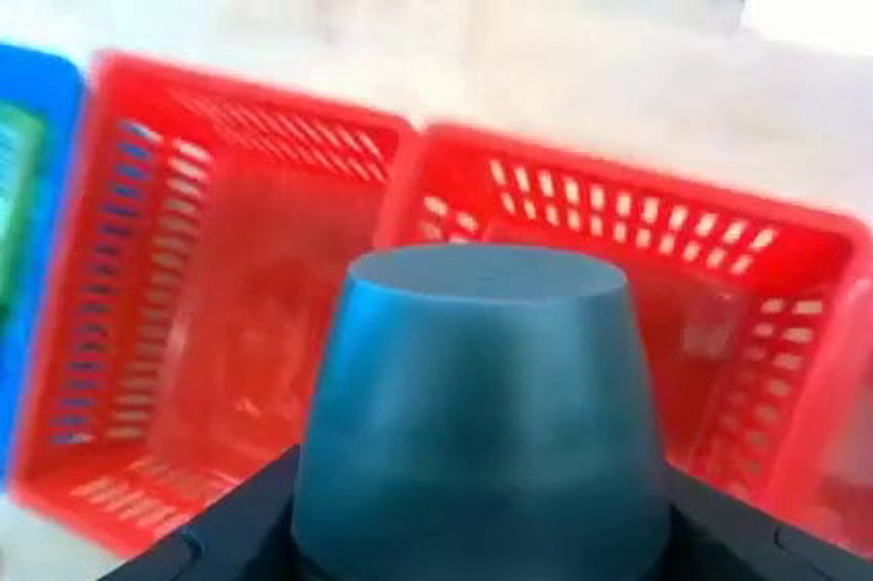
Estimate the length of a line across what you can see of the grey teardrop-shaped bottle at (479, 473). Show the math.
Real size: about 4.2 cm
Edges: (300, 473), (660, 473)
Apparent size = 660 - 300 = 360 px
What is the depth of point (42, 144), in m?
0.246
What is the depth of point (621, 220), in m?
0.187
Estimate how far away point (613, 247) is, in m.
0.206
